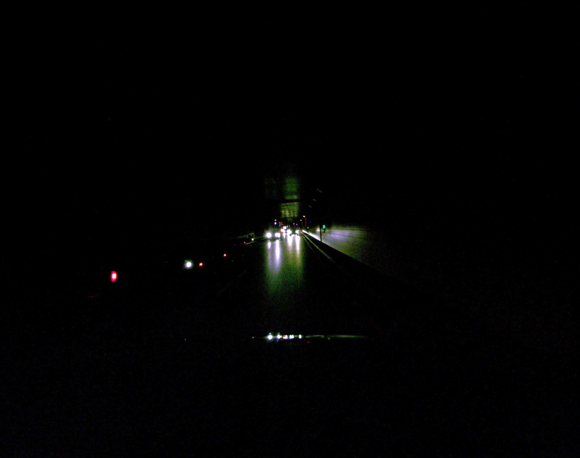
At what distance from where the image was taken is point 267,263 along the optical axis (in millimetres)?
9998

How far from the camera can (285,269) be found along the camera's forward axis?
27.6 feet

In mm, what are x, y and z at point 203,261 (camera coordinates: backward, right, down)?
(-5423, -2347, 806)

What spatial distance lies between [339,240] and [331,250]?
199cm

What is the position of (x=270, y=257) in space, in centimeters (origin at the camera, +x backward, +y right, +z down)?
(-1209, -121, 153)

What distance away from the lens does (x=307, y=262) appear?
962 cm

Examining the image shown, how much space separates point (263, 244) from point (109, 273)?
19951 mm

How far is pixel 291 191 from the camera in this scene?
644 inches

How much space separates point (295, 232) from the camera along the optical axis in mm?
43243

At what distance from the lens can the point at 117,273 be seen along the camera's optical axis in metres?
2.78

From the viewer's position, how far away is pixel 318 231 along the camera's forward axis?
21980 mm

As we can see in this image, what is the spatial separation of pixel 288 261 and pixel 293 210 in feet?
87.9

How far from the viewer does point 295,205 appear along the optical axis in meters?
27.6

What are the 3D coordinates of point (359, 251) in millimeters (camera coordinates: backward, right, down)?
(-7528, 2532, 760)

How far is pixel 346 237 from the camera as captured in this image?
9515 millimetres

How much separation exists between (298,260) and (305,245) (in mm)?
8312
